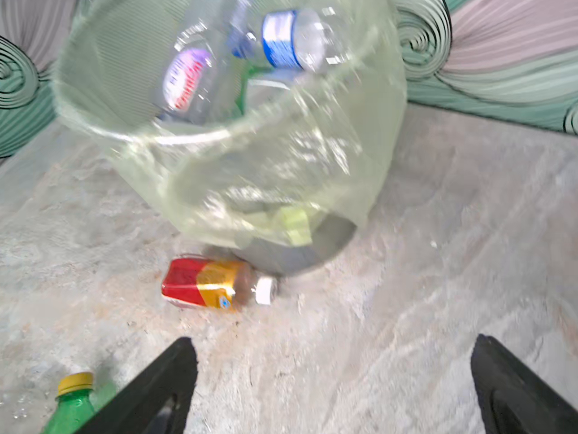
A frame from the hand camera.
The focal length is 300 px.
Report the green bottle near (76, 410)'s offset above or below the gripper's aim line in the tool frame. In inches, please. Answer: It's 10.1 in down.
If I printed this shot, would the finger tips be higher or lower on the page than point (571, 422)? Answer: The finger tips are higher in the shot.
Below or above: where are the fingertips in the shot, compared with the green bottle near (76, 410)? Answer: The fingertips appear above the green bottle near (76, 410) in the shot.
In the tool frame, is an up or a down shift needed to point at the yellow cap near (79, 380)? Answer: The gripper should go down.
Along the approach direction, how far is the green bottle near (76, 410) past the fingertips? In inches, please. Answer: Around 4.8 in to go.
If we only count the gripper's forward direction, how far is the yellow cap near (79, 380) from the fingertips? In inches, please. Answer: 5.6 in along the approach axis.
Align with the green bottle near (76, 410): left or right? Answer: Confirmed: left.
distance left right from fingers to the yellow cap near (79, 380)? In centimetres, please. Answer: 27.6 cm left, approximately.
